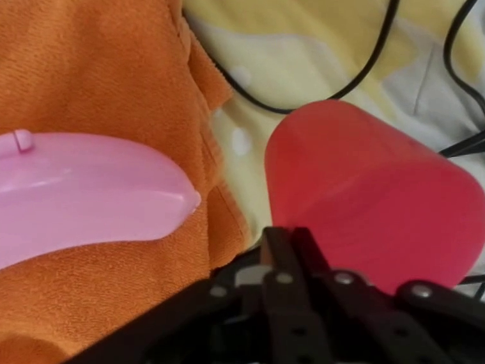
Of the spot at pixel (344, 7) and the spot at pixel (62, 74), the spot at pixel (344, 7) is lower.
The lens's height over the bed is 300 mm.
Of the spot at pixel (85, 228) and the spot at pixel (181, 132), the spot at pixel (85, 228) is higher.
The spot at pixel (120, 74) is 72 mm above the bed.
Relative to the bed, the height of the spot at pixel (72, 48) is 74 mm.
